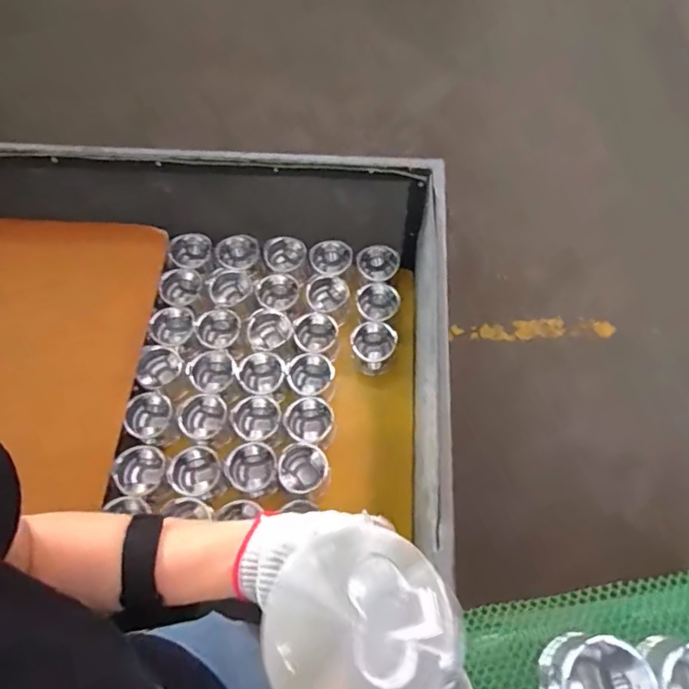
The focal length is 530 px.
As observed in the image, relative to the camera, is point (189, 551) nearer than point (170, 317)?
Yes

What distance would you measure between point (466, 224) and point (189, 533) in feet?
6.00

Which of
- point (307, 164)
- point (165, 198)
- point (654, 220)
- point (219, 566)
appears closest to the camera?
point (219, 566)

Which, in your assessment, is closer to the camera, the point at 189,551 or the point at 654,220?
the point at 189,551

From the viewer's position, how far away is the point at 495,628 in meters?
0.56

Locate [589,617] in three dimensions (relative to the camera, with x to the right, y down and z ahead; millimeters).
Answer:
(269, 299, 561)

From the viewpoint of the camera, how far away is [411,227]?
1095mm

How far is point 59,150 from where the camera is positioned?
99.4 cm

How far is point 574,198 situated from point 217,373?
5.045 feet

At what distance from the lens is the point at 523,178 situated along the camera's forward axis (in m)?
1.95

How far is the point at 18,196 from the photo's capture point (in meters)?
1.11

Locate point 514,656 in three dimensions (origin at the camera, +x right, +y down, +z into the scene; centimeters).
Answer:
(18.1, 33.0, 54.6)

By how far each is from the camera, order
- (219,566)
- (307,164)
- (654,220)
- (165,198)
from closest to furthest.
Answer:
(219,566)
(307,164)
(165,198)
(654,220)

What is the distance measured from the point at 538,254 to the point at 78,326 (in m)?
1.56

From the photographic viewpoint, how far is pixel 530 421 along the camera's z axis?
1418 mm

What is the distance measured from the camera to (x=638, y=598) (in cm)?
56.5

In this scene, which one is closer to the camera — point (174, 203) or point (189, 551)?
point (189, 551)

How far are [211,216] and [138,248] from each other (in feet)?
0.53

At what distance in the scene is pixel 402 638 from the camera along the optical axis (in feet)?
0.79

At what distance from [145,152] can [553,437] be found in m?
1.16

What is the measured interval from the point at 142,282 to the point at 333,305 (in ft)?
1.24

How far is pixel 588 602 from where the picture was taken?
568mm

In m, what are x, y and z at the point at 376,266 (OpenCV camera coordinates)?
(0.073, -0.170, 1.146)
